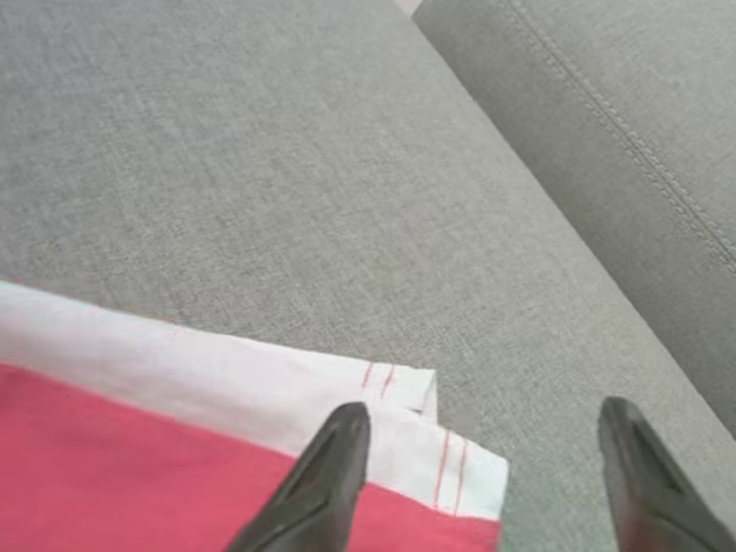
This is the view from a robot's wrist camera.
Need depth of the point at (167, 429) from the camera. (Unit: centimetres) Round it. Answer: I'd estimate 13 centimetres.
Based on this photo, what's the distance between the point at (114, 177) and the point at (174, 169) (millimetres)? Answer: Around 17 millimetres.
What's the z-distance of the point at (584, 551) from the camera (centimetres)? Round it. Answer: It's about 15 centimetres away.
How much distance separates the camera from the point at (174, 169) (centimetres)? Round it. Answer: Roughly 20 centimetres.
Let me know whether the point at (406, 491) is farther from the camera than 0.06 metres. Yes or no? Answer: yes
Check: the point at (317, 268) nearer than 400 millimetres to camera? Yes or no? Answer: yes
